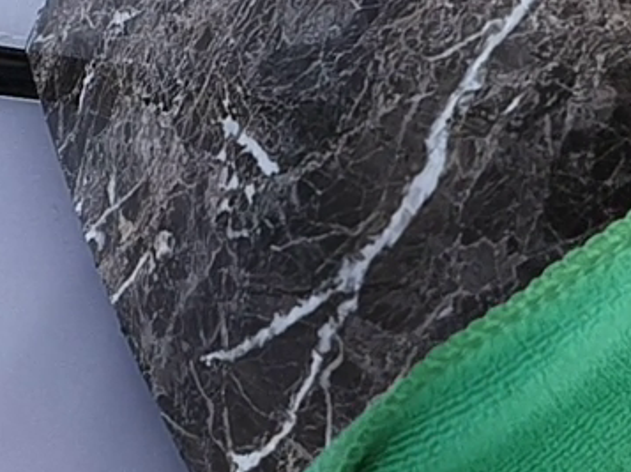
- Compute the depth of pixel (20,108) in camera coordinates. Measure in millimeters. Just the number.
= 442
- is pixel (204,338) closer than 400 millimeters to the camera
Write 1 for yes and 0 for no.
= 1
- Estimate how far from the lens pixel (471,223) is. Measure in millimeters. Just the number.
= 168
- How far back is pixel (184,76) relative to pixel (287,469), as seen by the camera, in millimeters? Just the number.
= 40
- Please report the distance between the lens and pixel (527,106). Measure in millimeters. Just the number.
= 155
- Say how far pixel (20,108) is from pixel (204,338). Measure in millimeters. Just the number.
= 305
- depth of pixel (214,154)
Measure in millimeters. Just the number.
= 245
